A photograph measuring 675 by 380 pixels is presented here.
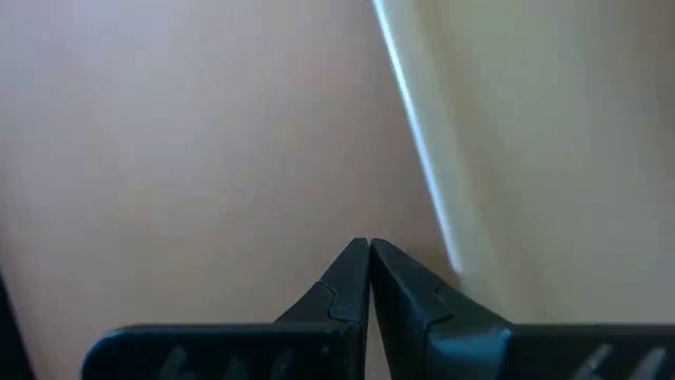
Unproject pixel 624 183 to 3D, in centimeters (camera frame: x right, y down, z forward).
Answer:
(8.9, -0.3, 10.6)

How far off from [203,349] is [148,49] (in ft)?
0.43

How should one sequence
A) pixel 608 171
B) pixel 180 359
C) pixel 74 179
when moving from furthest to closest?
pixel 74 179, pixel 608 171, pixel 180 359

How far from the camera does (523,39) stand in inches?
4.38

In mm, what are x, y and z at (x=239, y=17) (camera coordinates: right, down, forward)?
(-36, -63, 122)

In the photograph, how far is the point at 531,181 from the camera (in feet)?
0.36

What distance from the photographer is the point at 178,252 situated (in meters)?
0.12

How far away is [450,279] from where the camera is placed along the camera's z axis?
4.36 inches

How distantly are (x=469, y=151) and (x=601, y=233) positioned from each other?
4.8 centimetres

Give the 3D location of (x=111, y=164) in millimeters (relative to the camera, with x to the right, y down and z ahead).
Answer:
(-86, -11, 127)

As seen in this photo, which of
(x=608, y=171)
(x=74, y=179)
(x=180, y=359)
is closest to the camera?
(x=180, y=359)

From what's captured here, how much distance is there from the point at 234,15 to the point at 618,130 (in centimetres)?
13.4

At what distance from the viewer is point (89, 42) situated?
0.13 metres

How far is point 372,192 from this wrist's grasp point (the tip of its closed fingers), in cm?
2.0

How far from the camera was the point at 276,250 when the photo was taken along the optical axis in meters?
0.12

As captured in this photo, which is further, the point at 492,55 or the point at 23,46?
the point at 23,46

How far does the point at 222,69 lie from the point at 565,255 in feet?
0.43

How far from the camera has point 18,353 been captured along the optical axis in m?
0.13

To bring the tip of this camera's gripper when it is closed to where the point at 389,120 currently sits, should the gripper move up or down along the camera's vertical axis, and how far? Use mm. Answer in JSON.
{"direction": "up", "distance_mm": 43}

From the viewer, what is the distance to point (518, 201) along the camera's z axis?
110mm

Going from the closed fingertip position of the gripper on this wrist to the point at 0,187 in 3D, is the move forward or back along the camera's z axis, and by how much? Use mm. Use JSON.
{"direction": "forward", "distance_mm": 24}

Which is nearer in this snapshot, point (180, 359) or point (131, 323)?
point (180, 359)

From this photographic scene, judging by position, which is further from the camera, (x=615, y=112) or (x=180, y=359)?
(x=615, y=112)

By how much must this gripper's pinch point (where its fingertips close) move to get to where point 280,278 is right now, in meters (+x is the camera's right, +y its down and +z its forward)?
(-0.031, 0.010, 0.006)

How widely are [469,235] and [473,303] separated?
0.05 m

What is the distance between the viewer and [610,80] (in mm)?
107

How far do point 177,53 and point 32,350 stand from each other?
0.12 meters
